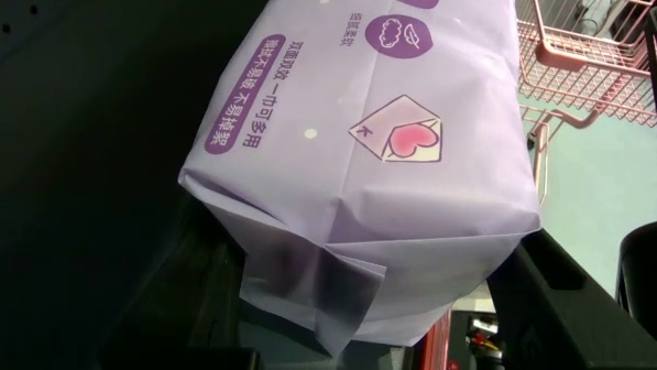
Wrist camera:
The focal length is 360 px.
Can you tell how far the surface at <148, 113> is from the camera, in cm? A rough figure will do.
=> 22
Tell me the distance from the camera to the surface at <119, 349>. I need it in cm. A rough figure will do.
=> 7
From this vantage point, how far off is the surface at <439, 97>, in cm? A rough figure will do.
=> 10
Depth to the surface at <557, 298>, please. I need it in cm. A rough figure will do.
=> 8
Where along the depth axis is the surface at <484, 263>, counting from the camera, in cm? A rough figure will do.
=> 9
